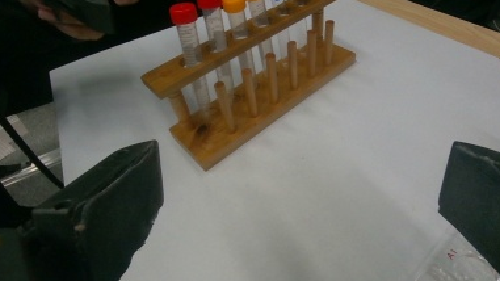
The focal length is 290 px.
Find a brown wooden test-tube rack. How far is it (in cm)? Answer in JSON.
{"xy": [243, 113], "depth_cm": 30.9}
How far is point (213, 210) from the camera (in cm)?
25.0
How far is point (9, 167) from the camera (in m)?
1.18
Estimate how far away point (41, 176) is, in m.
1.16
